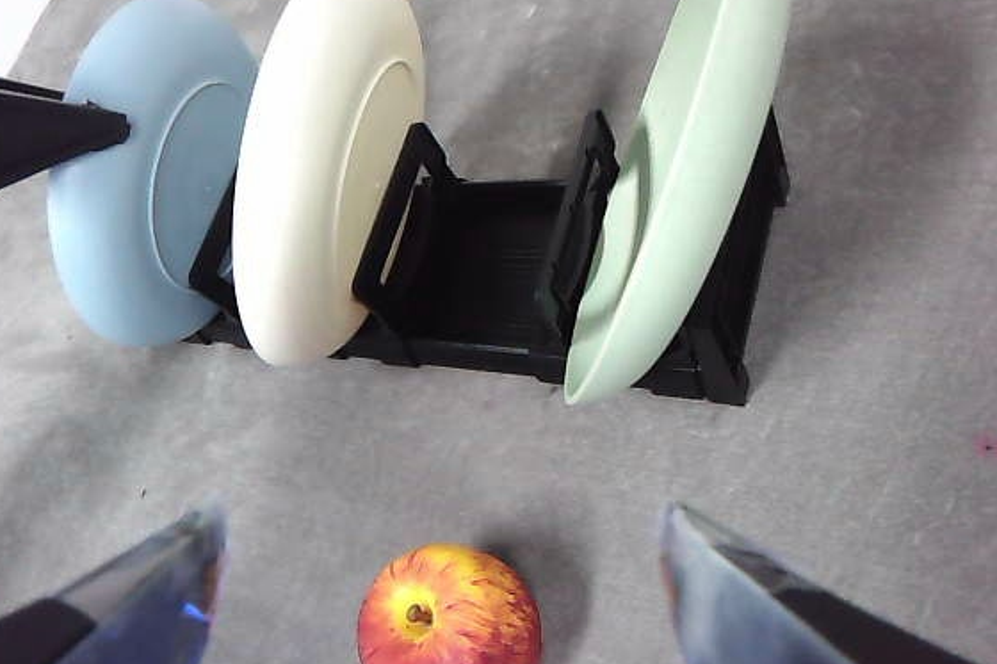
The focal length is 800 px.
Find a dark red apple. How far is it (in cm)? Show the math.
Pixel: (449, 636)
Endpoints: (356, 634), (542, 634)
Apparent size = 542 - 356 = 186 px
Physical size ≈ 7.7 cm
Depth = focal length × physical size / apparent size = 800 × 7.7 / 186 = 33.1 cm
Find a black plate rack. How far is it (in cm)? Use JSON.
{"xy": [483, 266], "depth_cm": 45.9}
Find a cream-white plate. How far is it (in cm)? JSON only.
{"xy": [328, 143], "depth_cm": 32.3}
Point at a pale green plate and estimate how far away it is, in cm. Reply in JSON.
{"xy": [689, 157], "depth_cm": 22.6}
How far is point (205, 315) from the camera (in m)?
0.50
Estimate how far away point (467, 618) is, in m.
0.31
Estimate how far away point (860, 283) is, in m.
0.36
